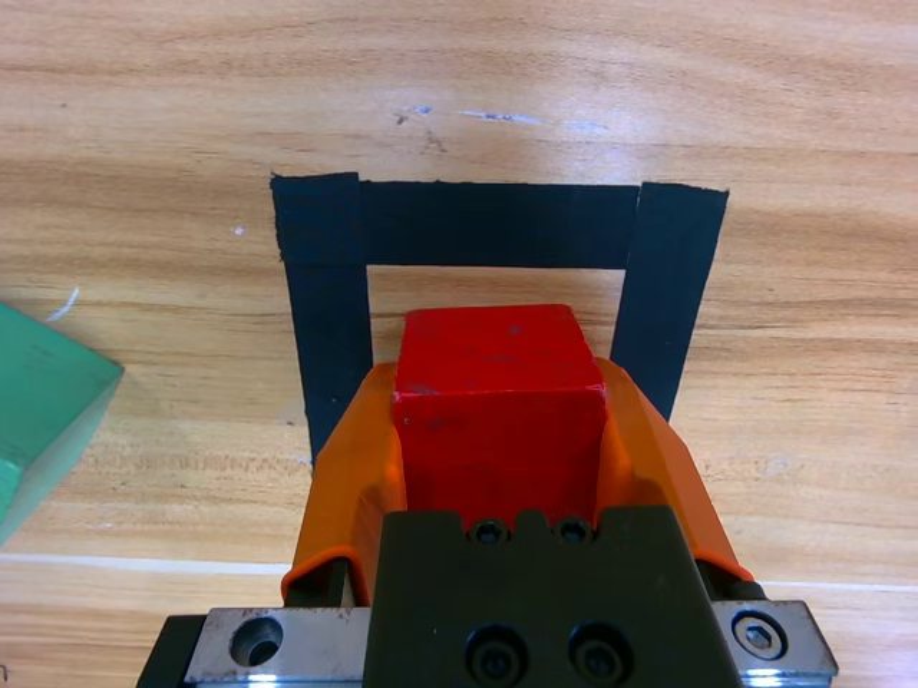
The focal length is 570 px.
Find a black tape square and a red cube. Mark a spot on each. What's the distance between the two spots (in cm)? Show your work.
Black tape square: at (497, 224), depth ≈ 13.1 cm
Red cube: at (498, 393), depth ≈ 10.7 cm
Gap across the image ≈ 3.7 cm
Depth gap = 13.1 − 10.7 = 2.4 cm
Total distance = √(gap across the image² + depth gap²) = √(3.7² + 2.4²) = 4.4 cm
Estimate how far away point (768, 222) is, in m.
0.129
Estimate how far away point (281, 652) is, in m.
0.073
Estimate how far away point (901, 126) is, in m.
0.118
